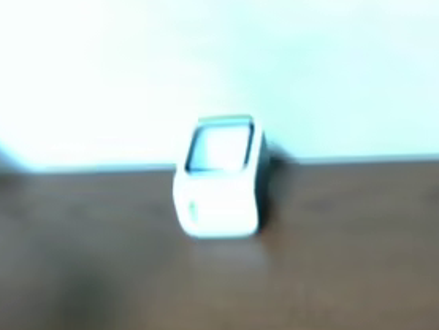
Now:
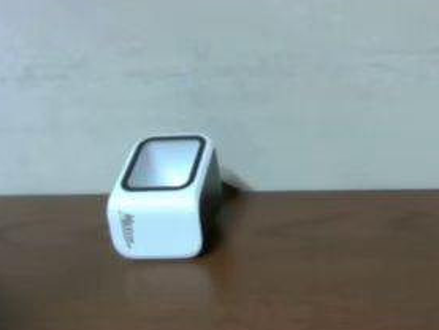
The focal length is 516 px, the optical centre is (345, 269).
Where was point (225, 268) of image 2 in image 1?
[278, 244]
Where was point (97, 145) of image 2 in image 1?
[153, 123]
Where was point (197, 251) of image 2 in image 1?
[254, 231]
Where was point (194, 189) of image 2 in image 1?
[248, 174]
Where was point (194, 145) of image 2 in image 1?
[245, 130]
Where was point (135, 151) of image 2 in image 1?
[193, 135]
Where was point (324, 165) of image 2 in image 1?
[363, 137]
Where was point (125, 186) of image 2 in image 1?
[188, 169]
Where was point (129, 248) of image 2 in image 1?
[194, 229]
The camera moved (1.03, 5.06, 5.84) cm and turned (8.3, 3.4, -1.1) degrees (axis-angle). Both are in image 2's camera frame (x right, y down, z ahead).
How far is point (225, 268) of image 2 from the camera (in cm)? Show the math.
In image 1: (278, 244)
Lens distortion: small
Without the rotation = (278, 244) rotated by (-8.3, -3.4, 1.1) degrees = (246, 317)
Parallax in y = 317 - 268 = 49 px
Pixels from centre = 317 - 269 = 48 px
Depth = (focal length * move down - pixels from centre * move ahead) / parallax = (516 * 5.06 - 48 * 5.84) / 49 = (2610.96 - 280.32) / 49 = 2330.64 / 49 = 47.6 cm
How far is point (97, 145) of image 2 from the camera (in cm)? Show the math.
In image 1: (153, 123)
Lens distortion: small
Without the rotation = (153, 123) rotated by (-8.3, -3.4, 1.1) degrees = (126, 195)
Parallax in y = 195 - 145 = 50 px
Pixels from centre = 195 - 269 = -74 px
Depth = (focal length * move down - pixels from centre * move ahead) / parallax = (516 * 5.06 - (-74) * 5.84) / 50 = (2610.96 - (-432.16)) / 50 = 3043.12 / 50 = 60.9 cm
